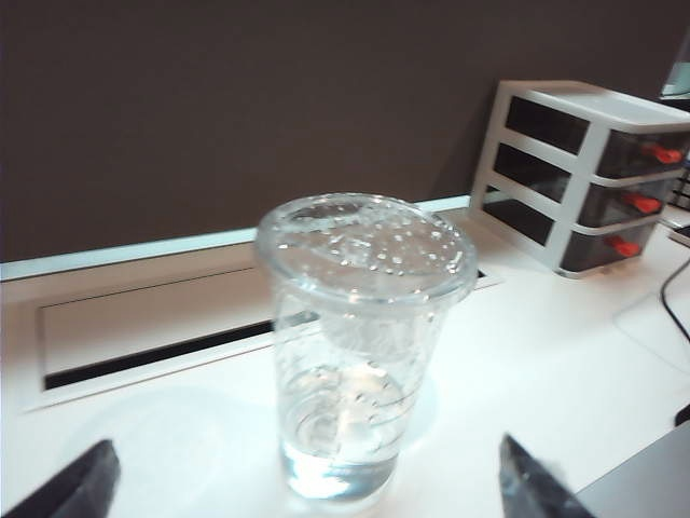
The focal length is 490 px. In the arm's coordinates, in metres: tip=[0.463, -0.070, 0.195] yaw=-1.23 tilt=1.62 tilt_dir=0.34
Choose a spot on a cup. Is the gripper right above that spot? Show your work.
Cup: pixel (368, 270)
Spot straight below the gripper: below the picture
Error right in the picture ≈ 0.015 m
Error up in the picture ≈ 0.104 m
Picture right, in the arm's axes = (cos(yaw), sin(yaw)) = (cos(-1.23), sin(-1.23)) = (0.334, -0.942)
Picture up, in the arm's axes = (-sin(yaw), cos(yaw)) = (0.942, 0.334)
Move = error right × picture right + error up × picture up = 0.015 × (0.334, -0.942) + 0.104 × (0.942, 0.334) = (0.103, 0.021) m
New position = tip + move = (0.463, -0.070) + (0.103, 0.021) = (0.566, -0.049) m
Distance to move = √(0.103² + 0.021²) = 0.105 m
Lined up (within 0.02 m)? 0.105 ≥ 0.02, so no
